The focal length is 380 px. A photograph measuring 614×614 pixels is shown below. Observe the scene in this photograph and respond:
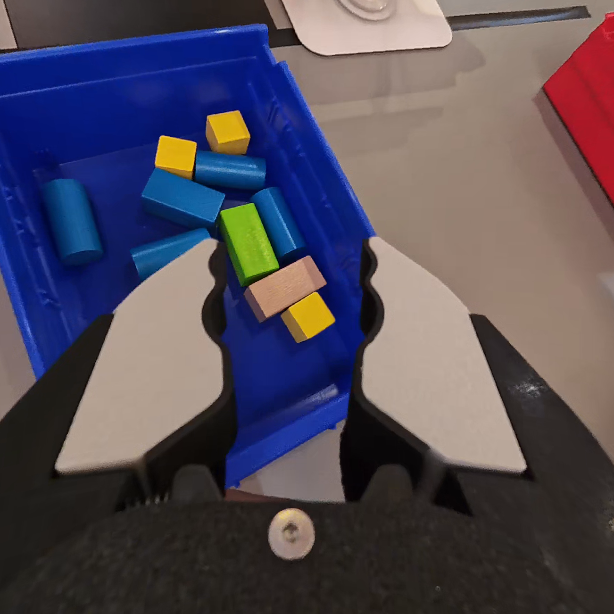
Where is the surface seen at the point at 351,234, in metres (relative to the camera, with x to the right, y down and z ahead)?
(0.032, -0.056, 0.276)

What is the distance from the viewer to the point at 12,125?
9.75 inches

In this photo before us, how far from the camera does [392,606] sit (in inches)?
1.85

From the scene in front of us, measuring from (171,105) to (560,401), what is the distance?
33.3cm

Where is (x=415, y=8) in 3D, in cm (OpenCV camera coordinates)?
(14.2, -39.7, 46.6)

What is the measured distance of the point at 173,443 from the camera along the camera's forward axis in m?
0.07

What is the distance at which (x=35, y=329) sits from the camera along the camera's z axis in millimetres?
195

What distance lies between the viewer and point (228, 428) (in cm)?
7.6

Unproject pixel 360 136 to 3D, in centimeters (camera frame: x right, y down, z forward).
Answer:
(5.8, -19.1, 40.2)

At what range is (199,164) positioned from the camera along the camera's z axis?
1.006 ft

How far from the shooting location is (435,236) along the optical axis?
403 mm

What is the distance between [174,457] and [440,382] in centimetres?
5.1

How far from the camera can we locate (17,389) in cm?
26.8

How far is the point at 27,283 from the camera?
205 mm

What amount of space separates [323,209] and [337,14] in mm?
307
